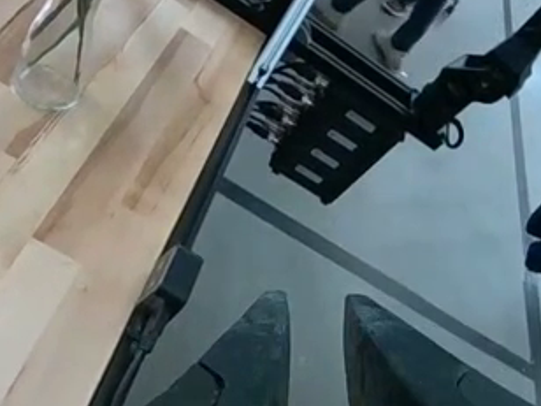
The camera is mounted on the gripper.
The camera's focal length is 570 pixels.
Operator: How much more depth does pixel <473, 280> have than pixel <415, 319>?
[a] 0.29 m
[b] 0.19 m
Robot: [a] 0.29 m
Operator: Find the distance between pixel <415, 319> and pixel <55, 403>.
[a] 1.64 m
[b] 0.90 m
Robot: [a] 1.64 m
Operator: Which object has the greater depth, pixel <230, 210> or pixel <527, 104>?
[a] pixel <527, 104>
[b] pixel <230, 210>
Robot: [a] pixel <527, 104>
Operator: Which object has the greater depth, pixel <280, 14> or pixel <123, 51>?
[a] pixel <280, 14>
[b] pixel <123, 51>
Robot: [a] pixel <280, 14>
